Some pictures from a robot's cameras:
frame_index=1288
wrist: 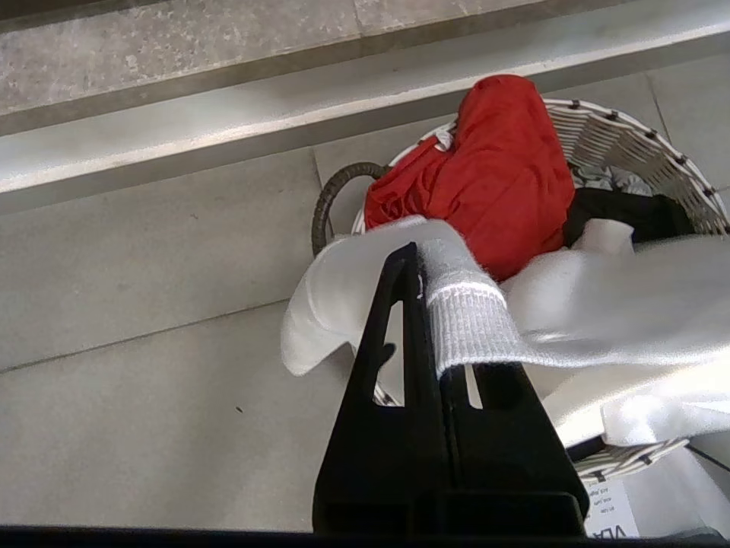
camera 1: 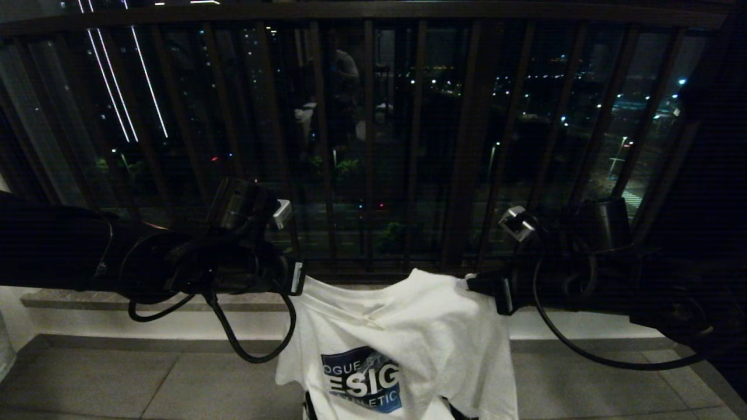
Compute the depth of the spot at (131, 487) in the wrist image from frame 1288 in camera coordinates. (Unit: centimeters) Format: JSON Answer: {"result_cm": 71.7}
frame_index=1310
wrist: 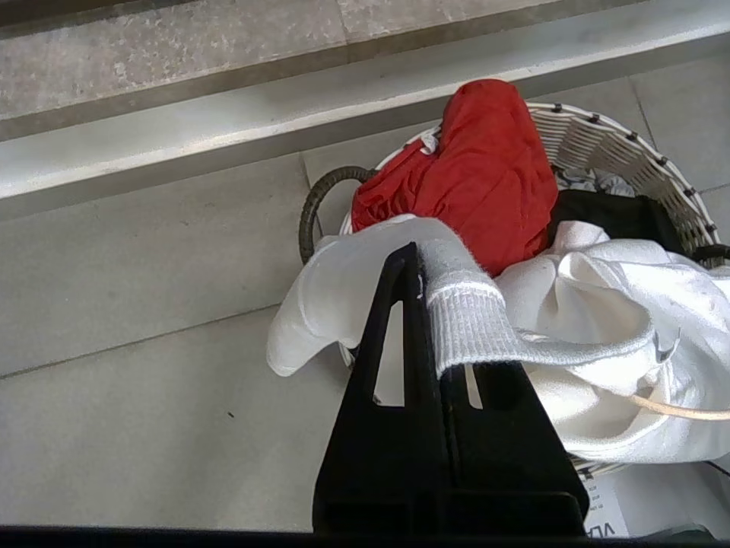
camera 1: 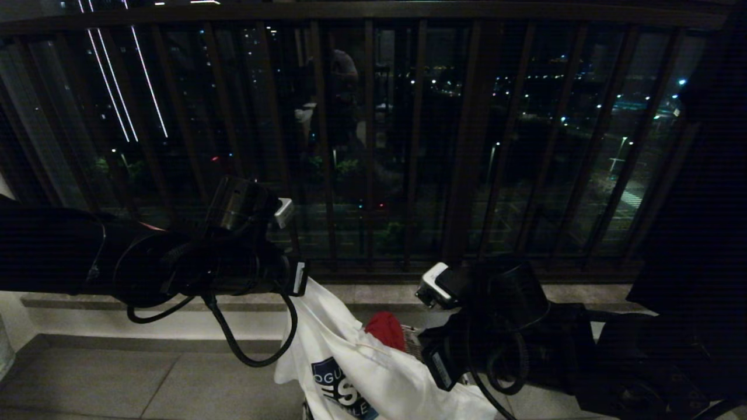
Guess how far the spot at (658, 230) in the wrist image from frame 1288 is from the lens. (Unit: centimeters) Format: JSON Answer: {"result_cm": 46.5}
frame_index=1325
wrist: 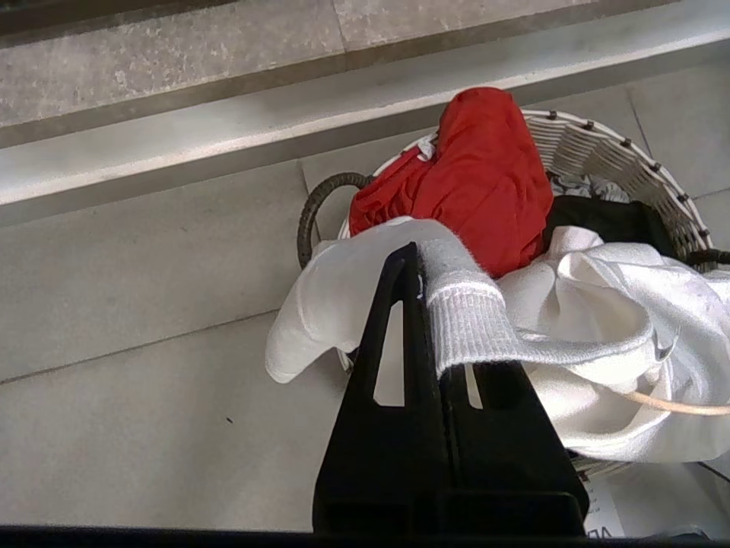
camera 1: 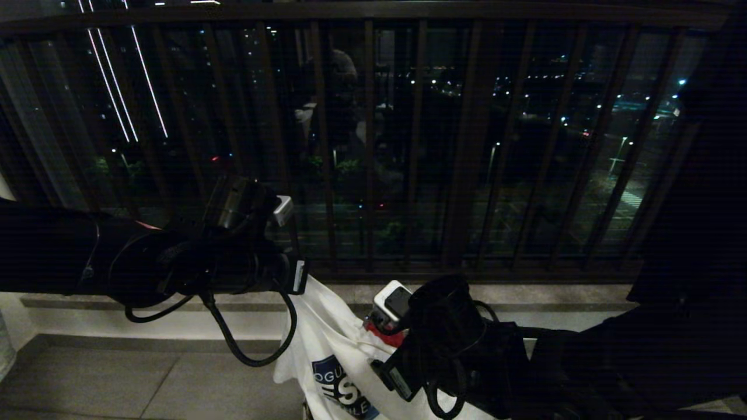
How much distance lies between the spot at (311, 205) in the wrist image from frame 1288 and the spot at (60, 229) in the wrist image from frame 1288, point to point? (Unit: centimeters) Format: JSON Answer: {"result_cm": 39.8}
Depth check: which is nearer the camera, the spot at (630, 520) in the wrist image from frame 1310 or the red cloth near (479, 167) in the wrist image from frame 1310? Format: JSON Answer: {"result": "red cloth near (479, 167) in the wrist image from frame 1310"}
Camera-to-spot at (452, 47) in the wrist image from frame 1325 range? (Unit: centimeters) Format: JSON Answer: {"result_cm": 60.7}
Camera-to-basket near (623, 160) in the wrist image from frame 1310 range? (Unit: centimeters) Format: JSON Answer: {"result_cm": 49.9}
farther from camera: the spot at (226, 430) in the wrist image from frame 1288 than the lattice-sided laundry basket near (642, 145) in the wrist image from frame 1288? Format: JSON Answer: {"result": true}
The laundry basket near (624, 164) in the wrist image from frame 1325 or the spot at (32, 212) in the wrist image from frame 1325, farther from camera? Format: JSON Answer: {"result": "spot at (32, 212) in the wrist image from frame 1325"}
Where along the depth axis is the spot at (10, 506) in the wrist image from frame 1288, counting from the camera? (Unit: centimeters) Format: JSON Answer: {"result_cm": 71.2}
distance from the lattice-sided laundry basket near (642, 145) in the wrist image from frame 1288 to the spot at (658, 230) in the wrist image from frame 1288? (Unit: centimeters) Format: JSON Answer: {"result_cm": 8.6}
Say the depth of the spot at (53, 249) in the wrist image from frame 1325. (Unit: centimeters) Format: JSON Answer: {"result_cm": 79.5}
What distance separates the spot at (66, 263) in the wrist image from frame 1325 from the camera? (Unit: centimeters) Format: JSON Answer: {"result_cm": 79.1}
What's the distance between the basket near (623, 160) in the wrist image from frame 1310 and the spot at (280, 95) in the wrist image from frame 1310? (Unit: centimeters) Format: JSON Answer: {"result_cm": 43.0}
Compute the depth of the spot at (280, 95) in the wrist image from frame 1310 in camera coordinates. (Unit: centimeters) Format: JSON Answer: {"result_cm": 66.3}
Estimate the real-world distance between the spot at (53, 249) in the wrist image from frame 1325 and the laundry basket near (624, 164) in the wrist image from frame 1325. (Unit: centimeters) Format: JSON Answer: {"result_cm": 82.2}
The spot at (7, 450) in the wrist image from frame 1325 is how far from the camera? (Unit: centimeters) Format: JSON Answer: {"result_cm": 72.8}
